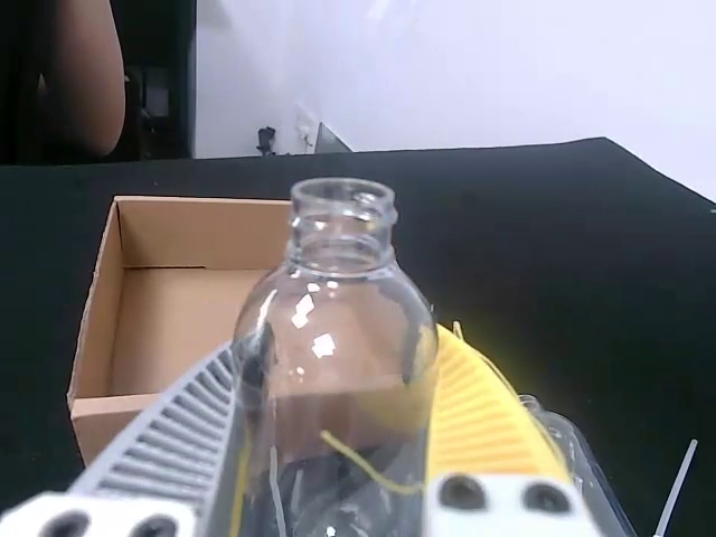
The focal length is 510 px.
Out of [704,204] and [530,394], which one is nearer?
[530,394]

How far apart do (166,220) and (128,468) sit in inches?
10.85

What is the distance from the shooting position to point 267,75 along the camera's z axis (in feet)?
5.28

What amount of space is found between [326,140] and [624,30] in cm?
88.6

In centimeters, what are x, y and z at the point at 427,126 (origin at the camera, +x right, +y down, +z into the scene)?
(17.7, -28.9, 109.1)

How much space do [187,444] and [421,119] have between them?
3.563 feet

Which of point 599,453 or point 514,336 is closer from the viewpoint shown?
point 599,453

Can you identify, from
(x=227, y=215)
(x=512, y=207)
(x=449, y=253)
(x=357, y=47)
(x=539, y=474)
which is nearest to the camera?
(x=539, y=474)

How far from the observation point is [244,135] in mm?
1722

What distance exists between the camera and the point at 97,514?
7.1 cm

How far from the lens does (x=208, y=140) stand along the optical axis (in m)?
1.71

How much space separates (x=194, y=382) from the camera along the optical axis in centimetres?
10.2

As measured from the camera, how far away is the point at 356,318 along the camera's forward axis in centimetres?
9.7

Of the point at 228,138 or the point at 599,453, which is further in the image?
the point at 228,138

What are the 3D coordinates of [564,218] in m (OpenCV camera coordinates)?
(0.231, -0.045, 0.538)

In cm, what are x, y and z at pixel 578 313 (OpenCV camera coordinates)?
(18.0, 4.0, 39.4)

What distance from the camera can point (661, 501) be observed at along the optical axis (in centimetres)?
26.2

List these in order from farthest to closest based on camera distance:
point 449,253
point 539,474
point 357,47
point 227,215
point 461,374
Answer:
point 357,47, point 449,253, point 227,215, point 461,374, point 539,474

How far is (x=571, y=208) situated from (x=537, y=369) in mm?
293

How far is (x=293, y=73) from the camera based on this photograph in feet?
5.15

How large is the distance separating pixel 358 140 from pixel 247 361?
4.175ft

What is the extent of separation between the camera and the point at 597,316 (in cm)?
39.6

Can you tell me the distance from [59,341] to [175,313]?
6.5cm
